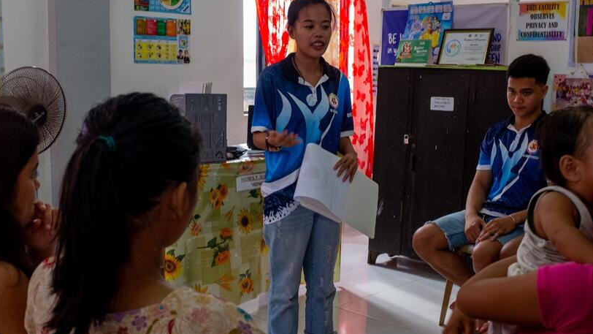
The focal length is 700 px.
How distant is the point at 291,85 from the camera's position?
2.85 meters

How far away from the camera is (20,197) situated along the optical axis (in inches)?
54.7

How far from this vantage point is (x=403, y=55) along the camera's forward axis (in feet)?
15.5

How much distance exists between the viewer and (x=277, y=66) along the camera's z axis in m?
2.87

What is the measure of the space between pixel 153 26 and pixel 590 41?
252cm

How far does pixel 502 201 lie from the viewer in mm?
3240

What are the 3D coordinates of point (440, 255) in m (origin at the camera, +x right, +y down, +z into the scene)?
(0.70, 0.43, 3.39)

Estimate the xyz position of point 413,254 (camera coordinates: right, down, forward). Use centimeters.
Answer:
(80, 60, 476)

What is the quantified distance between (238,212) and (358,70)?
3706 mm

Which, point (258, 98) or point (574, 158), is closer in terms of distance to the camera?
point (574, 158)

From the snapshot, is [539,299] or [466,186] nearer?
[539,299]

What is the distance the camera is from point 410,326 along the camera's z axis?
12.3ft

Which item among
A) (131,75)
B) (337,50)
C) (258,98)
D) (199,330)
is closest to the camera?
(199,330)

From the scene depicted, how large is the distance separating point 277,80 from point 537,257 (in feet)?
5.09

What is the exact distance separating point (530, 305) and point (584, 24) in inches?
122

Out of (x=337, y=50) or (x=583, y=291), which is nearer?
(x=583, y=291)

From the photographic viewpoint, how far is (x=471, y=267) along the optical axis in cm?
435

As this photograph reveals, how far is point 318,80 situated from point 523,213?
1.10 m

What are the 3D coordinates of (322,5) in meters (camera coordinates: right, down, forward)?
(0.11, -0.67, 2.89)

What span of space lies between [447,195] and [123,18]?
2296mm

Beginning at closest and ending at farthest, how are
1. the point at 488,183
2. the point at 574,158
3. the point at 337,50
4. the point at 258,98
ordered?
1. the point at 574,158
2. the point at 258,98
3. the point at 488,183
4. the point at 337,50

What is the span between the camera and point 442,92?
14.8ft

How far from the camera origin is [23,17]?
3672 mm
